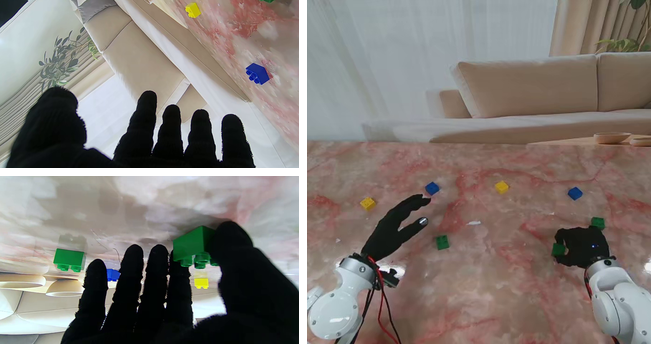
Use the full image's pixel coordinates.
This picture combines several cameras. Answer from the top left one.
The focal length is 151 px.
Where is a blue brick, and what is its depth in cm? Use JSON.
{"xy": [257, 73], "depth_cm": 28.1}
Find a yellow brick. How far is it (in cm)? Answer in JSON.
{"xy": [193, 10], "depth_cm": 36.5}
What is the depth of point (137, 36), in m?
0.67
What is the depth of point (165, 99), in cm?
56.6
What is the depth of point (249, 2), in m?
0.20
